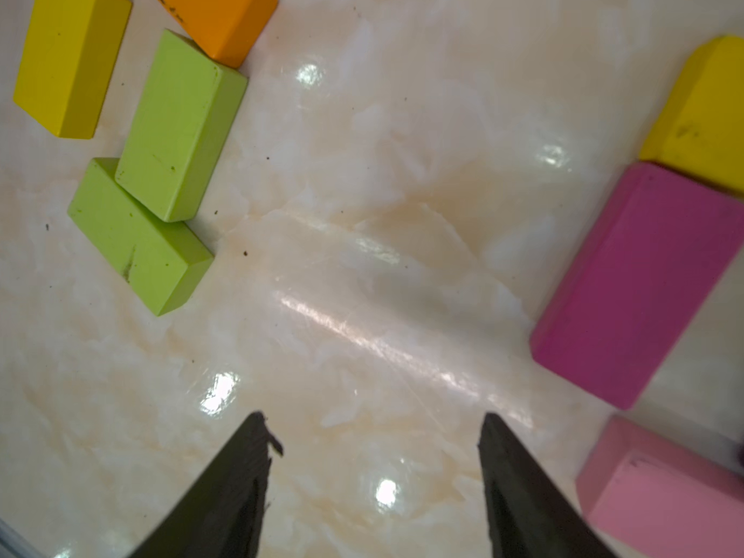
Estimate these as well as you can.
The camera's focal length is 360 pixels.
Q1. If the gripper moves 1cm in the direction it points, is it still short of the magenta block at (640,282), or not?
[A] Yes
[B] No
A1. A

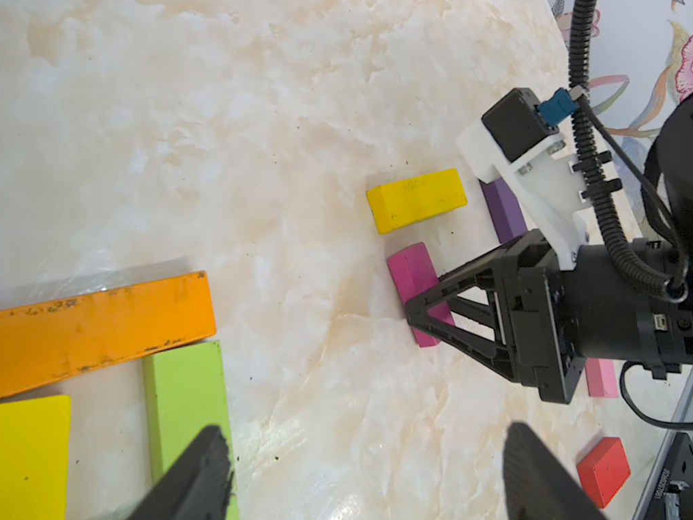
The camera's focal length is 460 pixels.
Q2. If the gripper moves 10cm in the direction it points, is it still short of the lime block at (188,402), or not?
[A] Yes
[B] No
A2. B

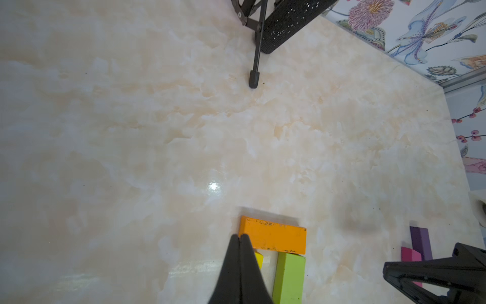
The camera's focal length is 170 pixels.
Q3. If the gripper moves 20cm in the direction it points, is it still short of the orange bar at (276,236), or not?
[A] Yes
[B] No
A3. B

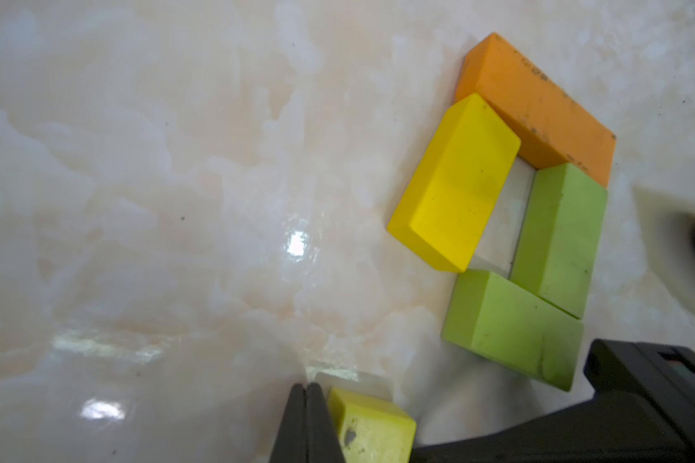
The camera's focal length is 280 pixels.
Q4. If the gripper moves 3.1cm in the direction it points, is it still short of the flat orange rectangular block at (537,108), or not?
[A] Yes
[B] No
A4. A

